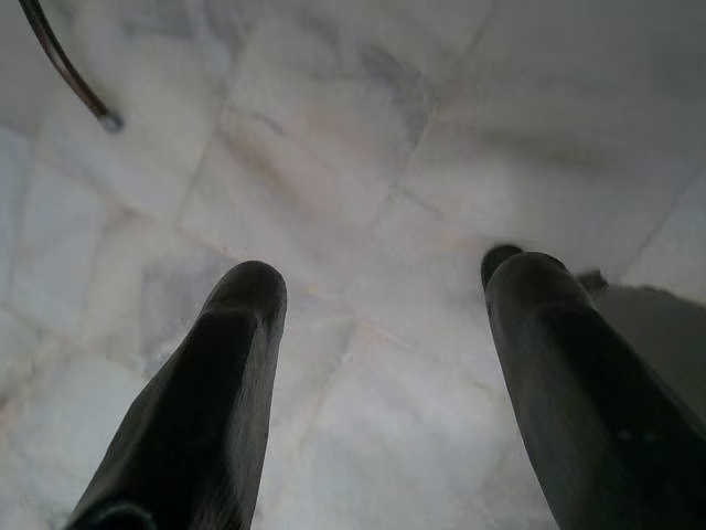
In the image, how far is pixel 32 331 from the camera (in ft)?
2.41

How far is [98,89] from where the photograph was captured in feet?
2.20

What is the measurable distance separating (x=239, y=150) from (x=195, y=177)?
0.255 ft

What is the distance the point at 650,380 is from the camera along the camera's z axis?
64mm

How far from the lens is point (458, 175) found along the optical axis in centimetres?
59.0

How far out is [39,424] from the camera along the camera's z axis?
0.76 meters

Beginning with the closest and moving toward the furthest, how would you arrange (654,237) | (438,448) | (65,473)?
(654,237)
(438,448)
(65,473)

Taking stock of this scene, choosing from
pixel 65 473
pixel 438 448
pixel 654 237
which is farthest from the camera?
pixel 65 473

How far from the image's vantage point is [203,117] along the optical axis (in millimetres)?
641

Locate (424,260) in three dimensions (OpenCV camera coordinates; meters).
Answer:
(0.091, -0.005, 0.608)

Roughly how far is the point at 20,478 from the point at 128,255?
464mm

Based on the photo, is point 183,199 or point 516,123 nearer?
point 516,123

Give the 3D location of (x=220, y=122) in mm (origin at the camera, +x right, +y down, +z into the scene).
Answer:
(-194, -201, 637)

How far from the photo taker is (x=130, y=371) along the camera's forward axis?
27.94 inches

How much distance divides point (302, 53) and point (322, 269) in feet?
0.97

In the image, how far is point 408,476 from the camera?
64.7cm

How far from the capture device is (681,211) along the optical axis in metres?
0.56

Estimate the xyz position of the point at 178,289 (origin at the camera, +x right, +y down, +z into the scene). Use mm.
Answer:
(-268, 39, 676)

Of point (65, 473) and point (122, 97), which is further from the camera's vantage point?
point (65, 473)

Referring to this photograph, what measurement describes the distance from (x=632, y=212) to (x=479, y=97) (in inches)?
9.55

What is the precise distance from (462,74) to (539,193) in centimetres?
18.3

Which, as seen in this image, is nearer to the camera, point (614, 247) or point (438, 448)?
point (614, 247)

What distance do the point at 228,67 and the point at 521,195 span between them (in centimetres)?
43.7
